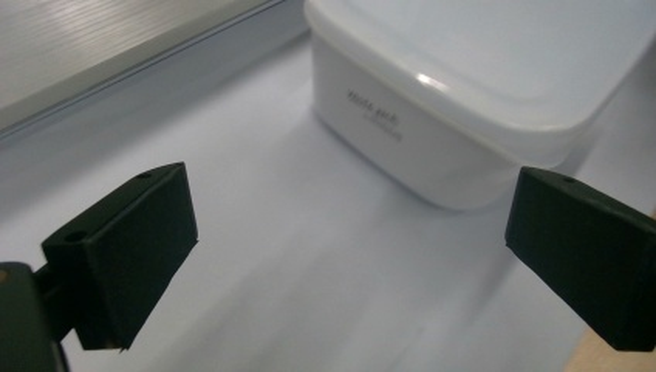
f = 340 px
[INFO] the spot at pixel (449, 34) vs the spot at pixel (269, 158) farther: The spot at pixel (269, 158).
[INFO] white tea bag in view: No.
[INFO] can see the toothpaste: No.
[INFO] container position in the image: (464, 101)
